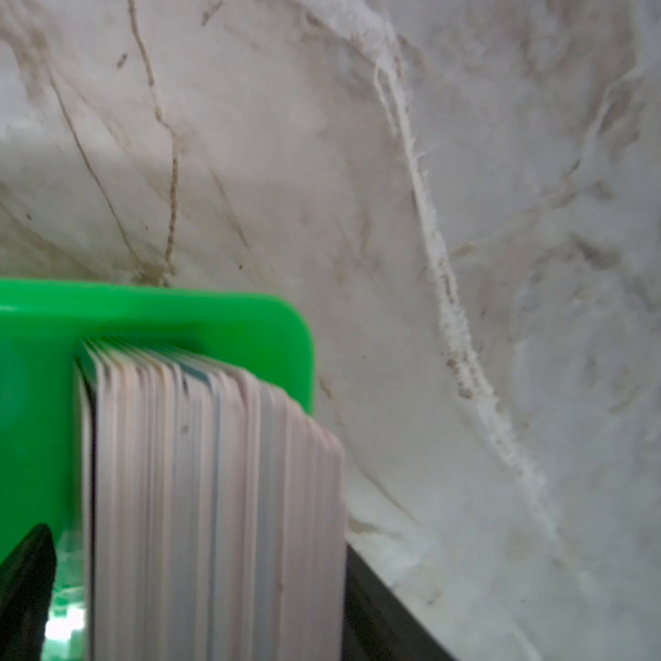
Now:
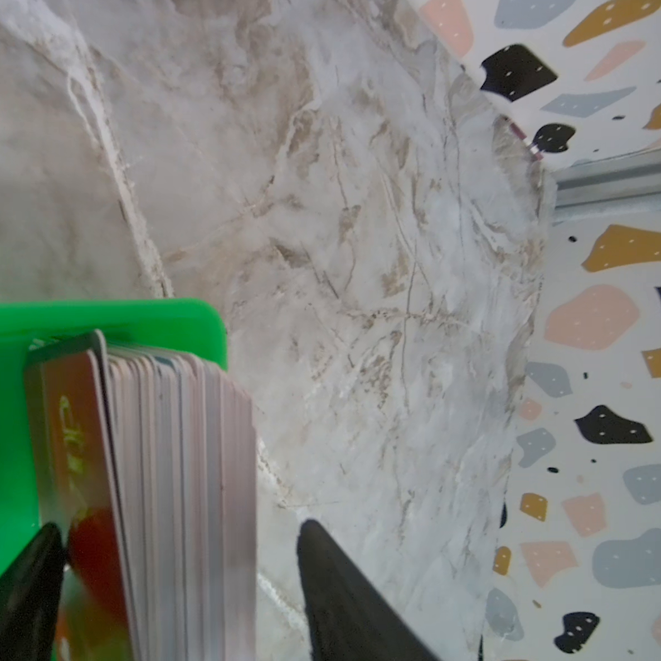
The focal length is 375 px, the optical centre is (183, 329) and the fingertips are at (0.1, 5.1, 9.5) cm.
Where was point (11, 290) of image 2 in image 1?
[309, 276]
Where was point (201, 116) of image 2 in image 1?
[501, 97]
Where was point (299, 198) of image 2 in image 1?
[609, 186]
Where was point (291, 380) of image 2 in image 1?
[583, 408]
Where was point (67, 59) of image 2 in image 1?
[376, 50]
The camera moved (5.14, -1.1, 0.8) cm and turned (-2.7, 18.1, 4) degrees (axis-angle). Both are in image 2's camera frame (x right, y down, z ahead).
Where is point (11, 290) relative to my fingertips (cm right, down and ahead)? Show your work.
In image 1: (309, 276)
Lens distortion: small
With the camera's turn undone = (309, 276) rotated by (2.7, -18.1, -4) degrees = (182, 257)
Shift in x = 182 - 11 = 171 px
Pixels from centre = 182 - 183 = -1 px
Depth = (focal length * move right - pixels from centre * move ahead) / shift = (375 * 5.14 - (-1) * 0.8) / 171 = (1927.5 - (-0.8)) / 171 = 1928.3 / 171 = 11.3 cm
Right of the camera = (x - centre x) * depth / focal length = (11 - 183) * 11.3 / 375 = -5.2 cm
Down from the camera = (y - centre y) * depth / focal length = (290 - 329) * 11.3 / 375 = -1.2 cm
From the fingertips = (right, down, depth) - fingertips = (-5.2, -1.2, 11.3) - (0.1, 5.1, 9.5) = (-5.3, -6.3, 1.8) cm
Between the fingers? no
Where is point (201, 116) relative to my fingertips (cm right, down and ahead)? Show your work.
In image 1: (501, 97)
Lens distortion: small
With the camera's turn undone = (501, 97) rotated by (2.7, -18.1, -4) degrees = (328, 101)
Shift in x = 328 - 201 = 127 px
Pixels from centre = 328 - 183 = 145 px
Depth = (focal length * move right - pixels from centre * move ahead) / shift = (375 * 5.14 - 145 * 0.8) / 127 = (1927.5 - 116) / 127 = 1811.5 / 127 = 14.3 cm
Right of the camera ≈ 0.7 cm
Down from the camera ≈ -7.6 cm
From the fingertips = (right, down, depth) - fingertips = (0.7, -7.6, 14.3) - (0.1, 5.1, 9.5) = (0.6, -12.7, 4.8) cm
Between the fingers? no
